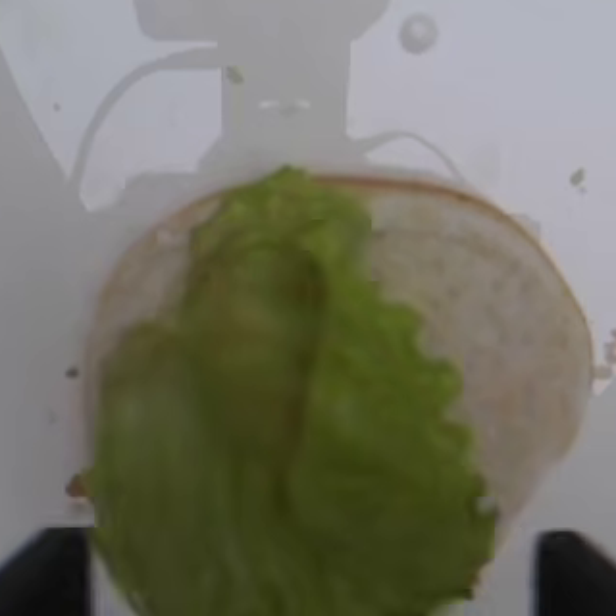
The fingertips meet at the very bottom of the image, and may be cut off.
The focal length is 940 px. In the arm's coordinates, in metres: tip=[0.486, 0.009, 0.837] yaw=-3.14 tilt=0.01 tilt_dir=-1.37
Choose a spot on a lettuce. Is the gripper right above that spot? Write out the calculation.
Lettuce: at (282, 470)
Spot straight below the gripper: (313, 553)
Offset right in the image ≈ -0.005 m
Offset up in the image ≈ 0.012 m
Image right, in the arm's axes = (cos(yaw), sin(yaw)) = (cos(-3.14), sin(-3.14)) = (-1.000, -0.002)
Image up, in the arm's axes = (-sin(yaw), cos(yaw)) = (0.002, -1.000)
Move = offset right × image right + offset up × image up = -0.005 × (-1.000, -0.002) + 0.012 × (0.002, -1.000) = (0.005, -0.012) m
Target = tip + move = (0.486, 0.009) + (0.005, -0.012) = (0.491, -0.003) m
Distance to move = √(0.005² + (-0.012)²) = 0.013 m
Lined up (within 0.02 m)? 0.013 < 0.02, so yes
